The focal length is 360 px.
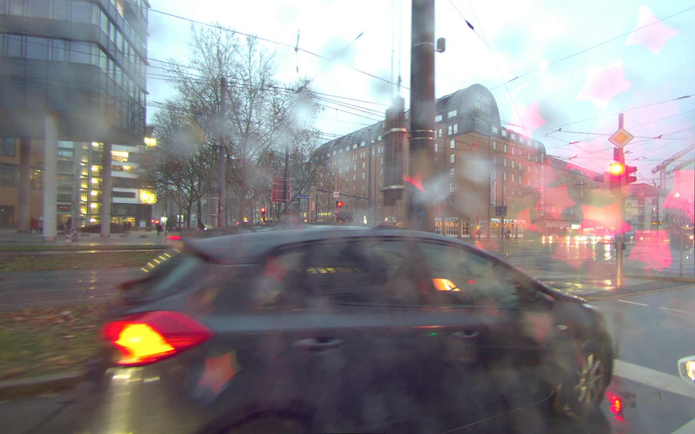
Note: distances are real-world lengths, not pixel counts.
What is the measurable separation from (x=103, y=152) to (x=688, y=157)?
45.3 meters

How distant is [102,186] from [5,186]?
93.6 ft

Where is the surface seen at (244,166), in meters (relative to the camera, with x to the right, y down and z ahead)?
(-9.49, -4.58, 31.89)

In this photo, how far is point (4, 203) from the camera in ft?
172

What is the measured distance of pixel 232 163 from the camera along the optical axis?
109 feet

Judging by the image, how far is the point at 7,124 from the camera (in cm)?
3309

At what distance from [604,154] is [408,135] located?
7.37 m

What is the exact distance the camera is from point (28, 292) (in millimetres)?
7958

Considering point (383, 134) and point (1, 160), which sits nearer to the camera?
point (383, 134)

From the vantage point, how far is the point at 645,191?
9.51 m

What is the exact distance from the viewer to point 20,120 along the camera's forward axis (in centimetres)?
3149

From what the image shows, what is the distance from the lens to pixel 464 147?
67.9 m

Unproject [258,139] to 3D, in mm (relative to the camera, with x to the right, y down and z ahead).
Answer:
(-8561, -7225, 33449)

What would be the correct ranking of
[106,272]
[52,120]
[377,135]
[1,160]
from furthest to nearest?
[1,160], [52,120], [106,272], [377,135]

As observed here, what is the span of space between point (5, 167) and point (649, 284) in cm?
7533

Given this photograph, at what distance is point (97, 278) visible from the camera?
978cm

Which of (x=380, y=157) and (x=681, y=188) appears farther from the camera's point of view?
(x=681, y=188)

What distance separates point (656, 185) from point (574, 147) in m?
2.18

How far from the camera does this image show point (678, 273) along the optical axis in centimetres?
1128

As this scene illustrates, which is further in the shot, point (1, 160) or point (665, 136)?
point (1, 160)

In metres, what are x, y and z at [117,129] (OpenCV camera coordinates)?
(-22.25, -8.30, 34.05)

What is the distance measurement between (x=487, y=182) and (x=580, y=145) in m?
62.9

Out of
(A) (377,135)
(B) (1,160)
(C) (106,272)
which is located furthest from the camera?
(B) (1,160)
